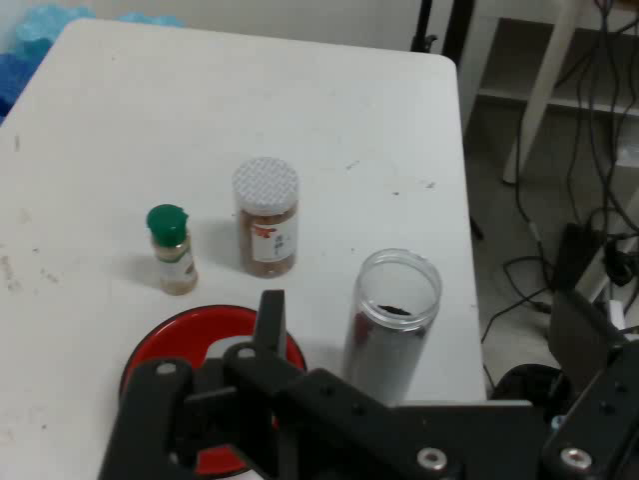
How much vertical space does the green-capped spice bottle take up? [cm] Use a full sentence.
As it sits, the green-capped spice bottle is 10.2 cm tall.
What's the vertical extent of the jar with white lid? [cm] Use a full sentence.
The jar with white lid rises 11.8 cm from the work surface.
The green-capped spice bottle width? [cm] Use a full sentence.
The physical width of the green-capped spice bottle comes out to 3.3 cm.
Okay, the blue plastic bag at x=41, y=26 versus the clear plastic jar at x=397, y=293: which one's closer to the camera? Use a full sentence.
Weighing the blue plastic bag at x=41, y=26 against the clear plastic jar at x=397, y=293 for camera distance, the nearer is the clear plastic jar.
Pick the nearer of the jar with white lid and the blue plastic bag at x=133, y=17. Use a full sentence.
Of the jar with white lid and the blue plastic bag at x=133, y=17, nearest the camera position is the jar with white lid.
